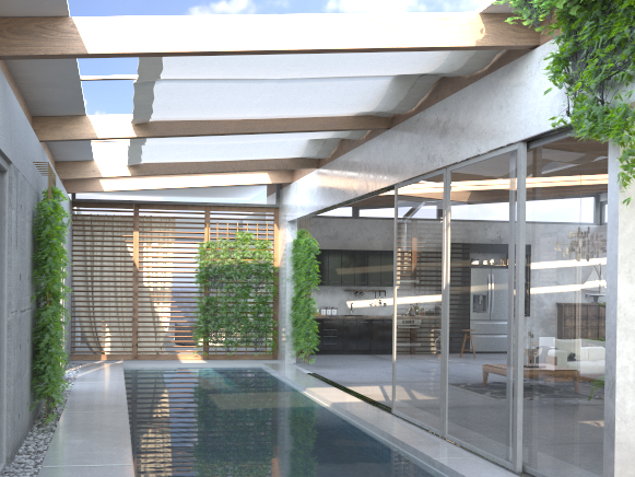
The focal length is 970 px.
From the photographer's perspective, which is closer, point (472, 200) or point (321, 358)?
point (472, 200)

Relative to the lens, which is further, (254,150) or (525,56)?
(254,150)

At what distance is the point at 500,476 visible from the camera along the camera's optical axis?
7770 millimetres

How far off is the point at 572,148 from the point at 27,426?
5.80 metres

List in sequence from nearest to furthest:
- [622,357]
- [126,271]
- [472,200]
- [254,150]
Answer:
[622,357] < [472,200] < [254,150] < [126,271]

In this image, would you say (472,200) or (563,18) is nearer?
(563,18)

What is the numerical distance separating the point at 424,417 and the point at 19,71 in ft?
17.5

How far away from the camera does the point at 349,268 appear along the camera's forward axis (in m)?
21.3

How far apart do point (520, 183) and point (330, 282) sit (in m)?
13.4

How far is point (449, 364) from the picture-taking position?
9.58 m

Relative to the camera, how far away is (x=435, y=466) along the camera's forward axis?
8.47m

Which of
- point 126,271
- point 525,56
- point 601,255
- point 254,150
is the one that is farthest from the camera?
point 126,271

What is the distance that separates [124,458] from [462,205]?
3937mm

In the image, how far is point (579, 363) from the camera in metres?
7.09

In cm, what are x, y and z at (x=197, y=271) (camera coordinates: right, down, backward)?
(-240, 67, -1936)

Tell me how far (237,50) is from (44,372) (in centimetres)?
428

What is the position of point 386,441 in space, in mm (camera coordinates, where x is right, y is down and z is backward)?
(705, 2075, -9820)

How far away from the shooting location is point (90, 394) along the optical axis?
12.9 metres

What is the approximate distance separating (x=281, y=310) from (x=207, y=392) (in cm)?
533

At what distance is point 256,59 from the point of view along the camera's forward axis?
26.9ft

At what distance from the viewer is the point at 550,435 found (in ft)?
24.7

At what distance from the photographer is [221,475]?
26.1 ft

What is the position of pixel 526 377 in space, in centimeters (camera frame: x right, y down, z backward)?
(173, 116, -800)
